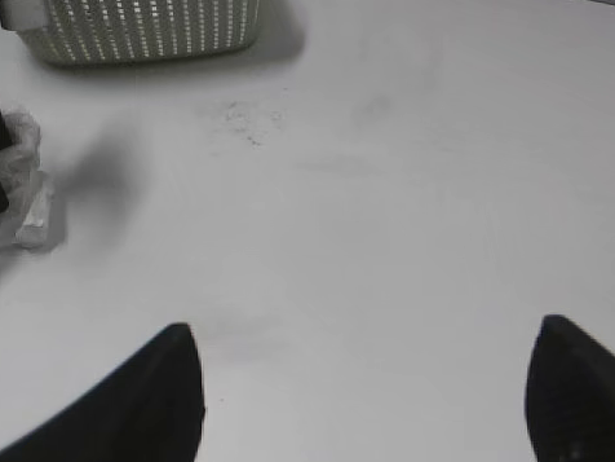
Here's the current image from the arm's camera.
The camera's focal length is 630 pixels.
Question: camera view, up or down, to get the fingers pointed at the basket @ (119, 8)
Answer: The gripper, to aim squarely at the basket @ (119, 8), must move in the image up.

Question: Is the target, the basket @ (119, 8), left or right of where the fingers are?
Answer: Horizontally, the basket @ (119, 8) is offset from the gripper to the left.

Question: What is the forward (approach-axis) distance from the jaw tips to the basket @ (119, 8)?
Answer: The forward offset of the basket @ (119, 8) from the gripper's fingertips along the gripper's axis is 37.2 cm.

